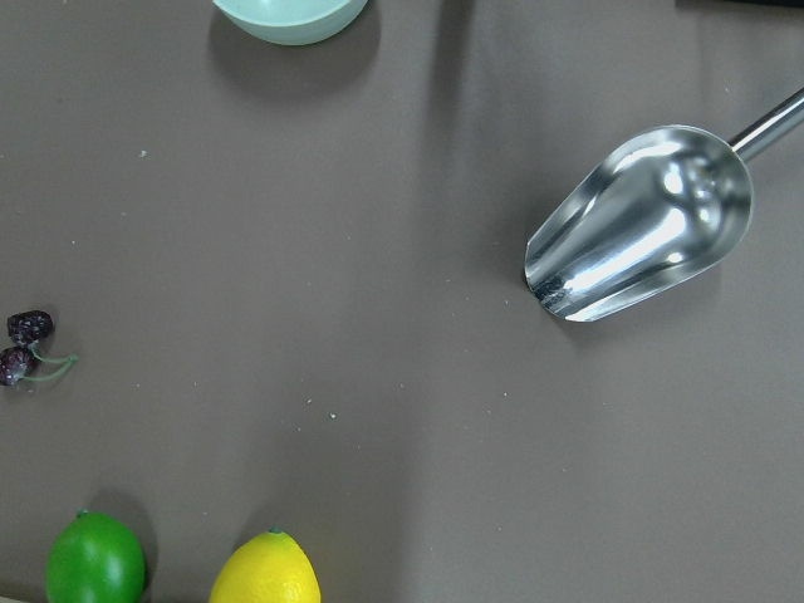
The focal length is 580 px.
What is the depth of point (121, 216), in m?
0.435
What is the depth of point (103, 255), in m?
0.431
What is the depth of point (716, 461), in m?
0.376
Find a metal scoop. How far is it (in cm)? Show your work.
Location: (660, 212)
Endpoints: (639, 134), (706, 268)
Size in pixels = sqrt((706 - 639)^2 + (268 - 134)^2) = 150 px
Physical size: about 9.6 cm
Depth = focal length * physical size / size in pixels = 580 * 9.6 / 150 = 37.1 cm
